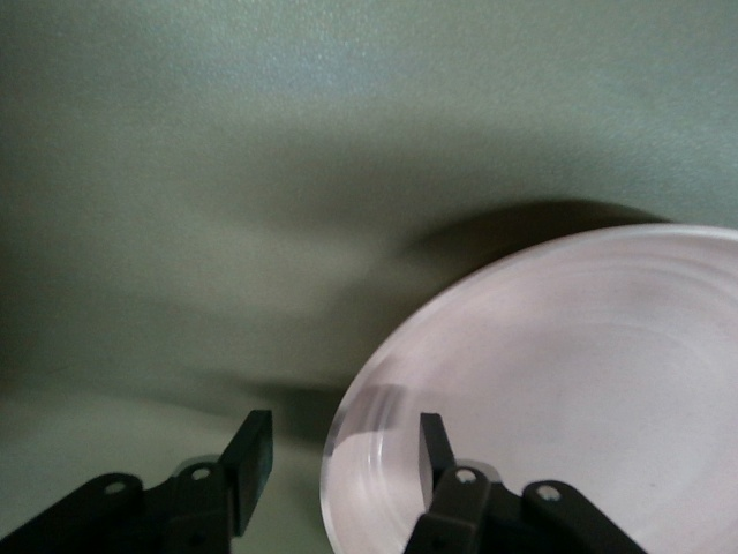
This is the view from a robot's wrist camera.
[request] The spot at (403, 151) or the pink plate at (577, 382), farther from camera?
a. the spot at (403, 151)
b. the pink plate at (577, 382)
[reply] b
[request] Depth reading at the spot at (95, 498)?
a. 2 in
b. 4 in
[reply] b
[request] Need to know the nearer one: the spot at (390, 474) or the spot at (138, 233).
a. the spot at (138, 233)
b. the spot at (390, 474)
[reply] a
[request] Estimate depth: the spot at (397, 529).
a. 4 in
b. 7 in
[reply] b
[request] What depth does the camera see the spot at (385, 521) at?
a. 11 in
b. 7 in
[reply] b
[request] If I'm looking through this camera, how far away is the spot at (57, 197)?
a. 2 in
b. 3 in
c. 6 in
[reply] c
